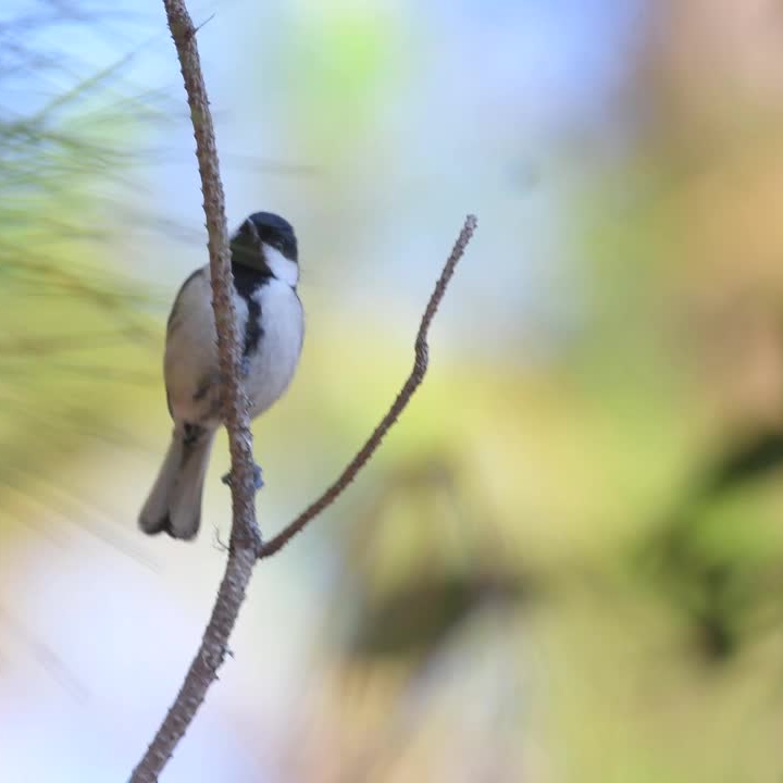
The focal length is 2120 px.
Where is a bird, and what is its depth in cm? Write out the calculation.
Pixel: (201, 362)
Endpoints: (160, 533), (282, 218)
Apparent span = sqrt((282 - 160)**2 + (533 - 218)**2) = 338 px
Physical span ~ 12.2 cm
Depth = focal length * physical span / apparent span = 2120 * 12.2 / 338 = 76.5 cm
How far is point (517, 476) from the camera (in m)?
0.94
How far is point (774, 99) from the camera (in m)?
0.97
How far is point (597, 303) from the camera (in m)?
0.94
